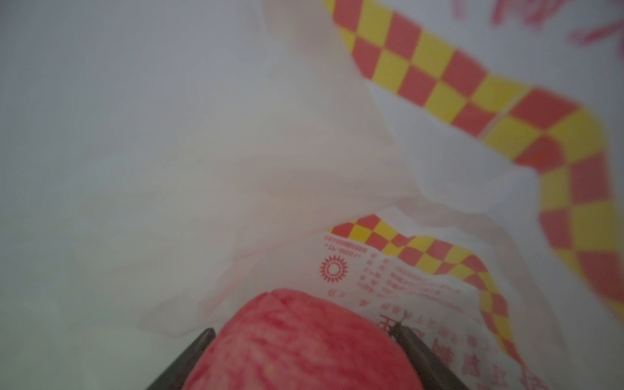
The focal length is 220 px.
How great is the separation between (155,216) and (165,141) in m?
0.051

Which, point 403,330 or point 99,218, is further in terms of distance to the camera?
point 99,218

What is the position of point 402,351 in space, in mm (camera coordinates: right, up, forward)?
(33, -47, 76)

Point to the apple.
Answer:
(297,357)

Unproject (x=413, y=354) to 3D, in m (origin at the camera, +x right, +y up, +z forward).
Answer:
(0.037, -0.049, 0.077)

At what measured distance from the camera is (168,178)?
14.7 cm

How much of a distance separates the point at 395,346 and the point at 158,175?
0.539 ft

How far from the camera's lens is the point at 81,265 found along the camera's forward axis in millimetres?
135

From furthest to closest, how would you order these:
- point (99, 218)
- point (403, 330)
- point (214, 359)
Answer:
point (99, 218) → point (403, 330) → point (214, 359)

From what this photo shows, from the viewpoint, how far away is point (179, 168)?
0.148 metres

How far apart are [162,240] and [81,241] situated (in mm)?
59

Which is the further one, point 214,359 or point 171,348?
point 171,348

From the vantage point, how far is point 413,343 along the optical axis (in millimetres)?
80

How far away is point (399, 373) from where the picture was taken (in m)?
0.065

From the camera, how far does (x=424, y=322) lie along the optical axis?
3.91 inches

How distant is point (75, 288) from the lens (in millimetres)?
130

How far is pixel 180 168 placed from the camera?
14.8cm

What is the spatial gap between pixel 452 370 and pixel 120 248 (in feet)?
0.613
